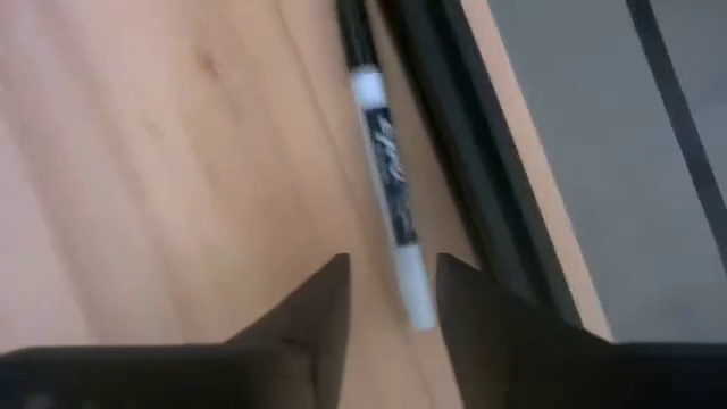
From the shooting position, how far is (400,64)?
0.134 meters

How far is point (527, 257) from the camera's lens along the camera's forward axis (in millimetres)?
122

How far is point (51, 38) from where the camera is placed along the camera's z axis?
0.120 metres

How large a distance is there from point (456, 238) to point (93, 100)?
0.438 feet

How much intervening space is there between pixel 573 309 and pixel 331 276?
0.293 feet

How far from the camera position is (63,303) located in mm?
121

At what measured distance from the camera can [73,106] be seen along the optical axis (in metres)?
0.121

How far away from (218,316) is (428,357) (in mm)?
76

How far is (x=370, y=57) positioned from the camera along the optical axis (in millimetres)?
121

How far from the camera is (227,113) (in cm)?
12.7

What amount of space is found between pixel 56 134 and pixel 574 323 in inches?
7.23

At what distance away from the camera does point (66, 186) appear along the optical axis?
0.396ft

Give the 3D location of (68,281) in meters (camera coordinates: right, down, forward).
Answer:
(-0.096, 0.024, 0.121)

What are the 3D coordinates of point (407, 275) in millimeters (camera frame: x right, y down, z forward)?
(16, 23, 124)

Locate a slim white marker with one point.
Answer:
[386, 194]
